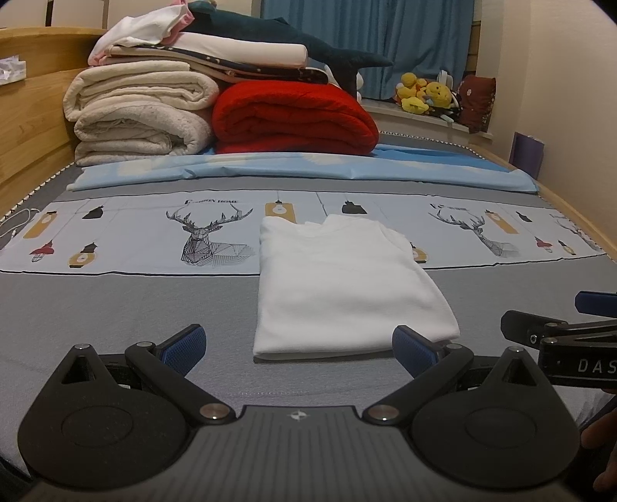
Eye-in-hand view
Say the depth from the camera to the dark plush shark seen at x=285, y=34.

approx. 0.864 metres

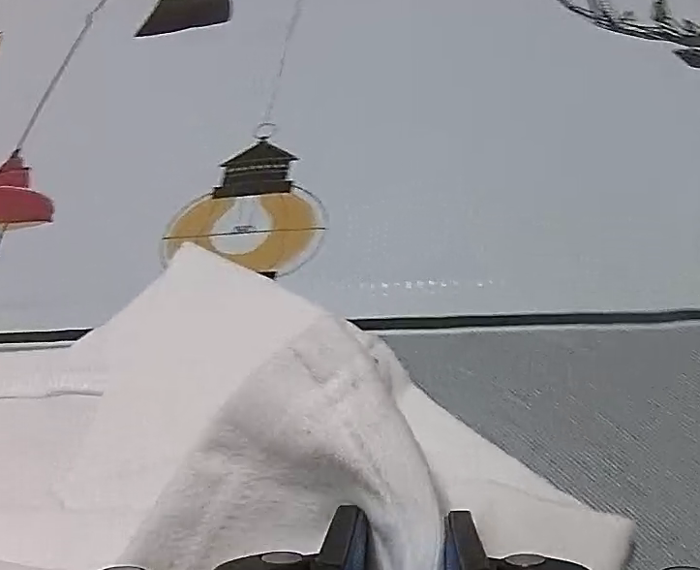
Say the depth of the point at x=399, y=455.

approx. 0.146 metres

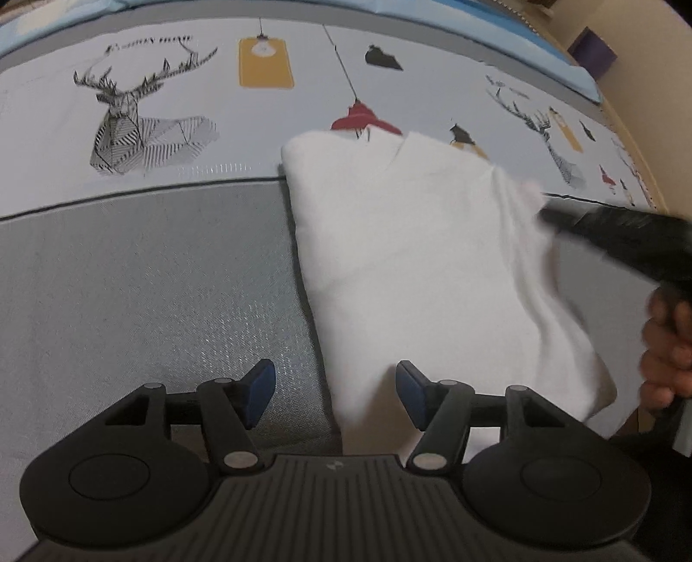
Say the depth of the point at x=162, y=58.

approx. 0.266 metres

